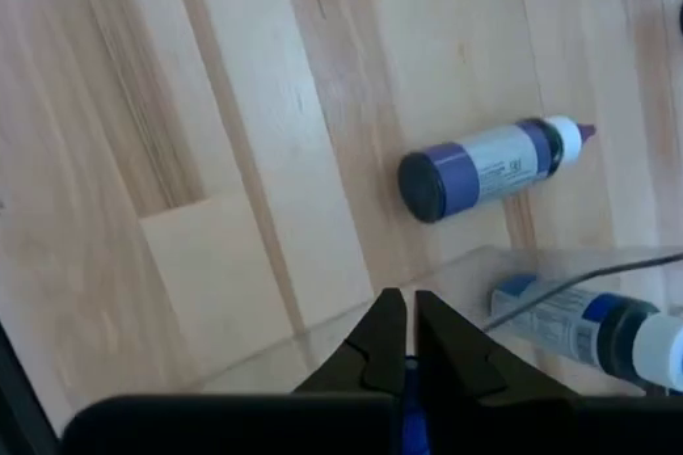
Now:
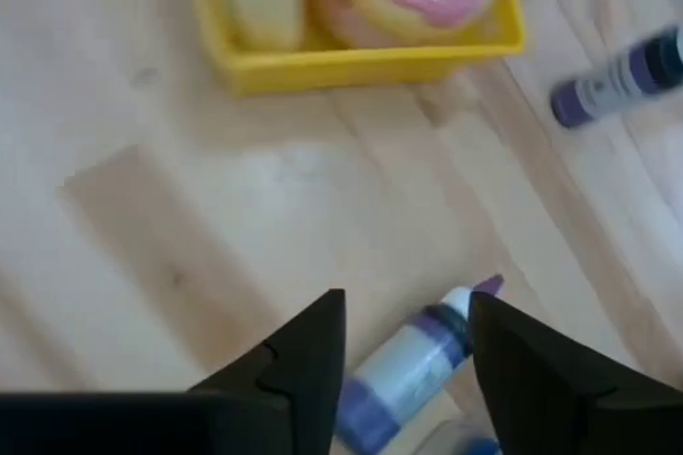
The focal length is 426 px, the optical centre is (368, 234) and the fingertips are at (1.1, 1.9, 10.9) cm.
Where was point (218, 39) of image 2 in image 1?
out of view
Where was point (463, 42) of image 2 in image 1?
out of view
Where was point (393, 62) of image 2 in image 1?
out of view
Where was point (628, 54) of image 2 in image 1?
out of view
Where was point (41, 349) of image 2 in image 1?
out of view
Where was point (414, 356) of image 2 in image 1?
[510, 142]
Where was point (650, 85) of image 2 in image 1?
out of view
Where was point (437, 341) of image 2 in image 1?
[534, 140]
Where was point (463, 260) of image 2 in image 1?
[567, 103]
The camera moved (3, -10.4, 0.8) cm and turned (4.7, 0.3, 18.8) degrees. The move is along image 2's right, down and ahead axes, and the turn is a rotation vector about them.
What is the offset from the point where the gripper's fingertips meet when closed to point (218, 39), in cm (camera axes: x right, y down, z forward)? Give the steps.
Match in image 1: out of view, so can't triangulate
Depth by eye ≈ 15.1 cm
Right of the camera = (x − centre x) × depth / focal length = (218 − 368) × 15.1 / 426 = -5.3 cm
Down from the camera = (y − centre y) × depth / focal length = (39 − 234) × 15.1 / 426 = -6.9 cm
From the fingertips = (right, down, depth) − fingertips = (-5.3, -6.9, 15.1) − (1.1, 1.9, 10.9) = (-6.4, -8.8, 4.2) cm
Would the fingertips close on that exact spot? no
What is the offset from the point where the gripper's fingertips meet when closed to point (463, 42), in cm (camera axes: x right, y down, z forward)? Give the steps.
Match in image 1: out of view, so can't triangulate
Depth by eye ≈ 21.3 cm
Right of the camera = (x − centre x) × depth / focal length = (463 − 368) × 21.3 / 426 = 4.8 cm
Down from the camera = (y − centre y) × depth / focal length = (42 − 234) × 21.3 / 426 = -9.6 cm
From the fingertips = (right, down, depth) − fingertips = (4.8, -9.6, 21.3) − (1.1, 1.9, 10.9) = (3.7, -11.5, 10.4) cm
Would the fingertips close on that exact spot? no
